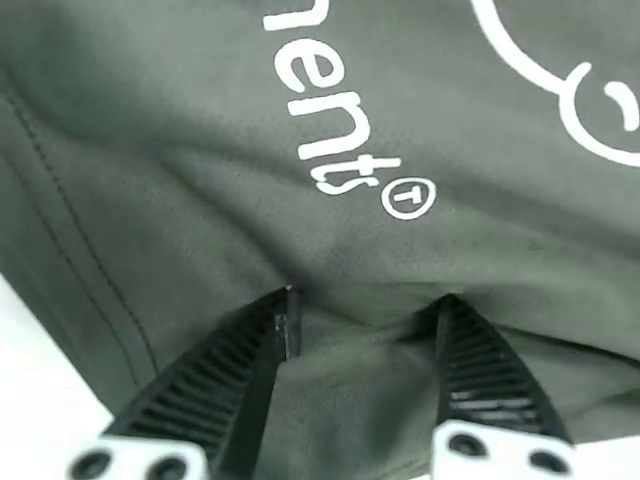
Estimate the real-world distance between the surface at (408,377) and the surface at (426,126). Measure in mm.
It comes to 73 mm.
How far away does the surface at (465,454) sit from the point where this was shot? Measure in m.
0.075 m, roughly.
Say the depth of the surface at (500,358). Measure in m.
Close to 0.096 m.
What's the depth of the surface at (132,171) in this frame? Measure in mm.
It's roughly 109 mm from the lens.
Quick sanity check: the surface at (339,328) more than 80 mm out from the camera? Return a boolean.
true
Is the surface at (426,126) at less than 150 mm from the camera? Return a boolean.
true
